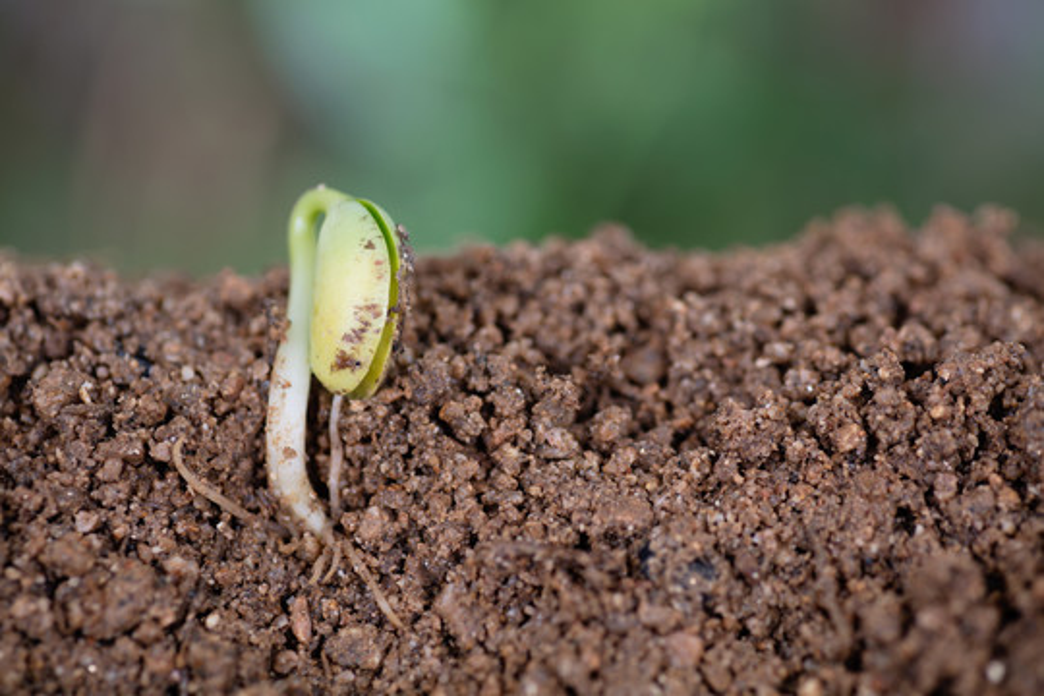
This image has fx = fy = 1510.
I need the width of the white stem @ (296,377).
0.3 centimetres
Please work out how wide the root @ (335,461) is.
0.1 centimetres
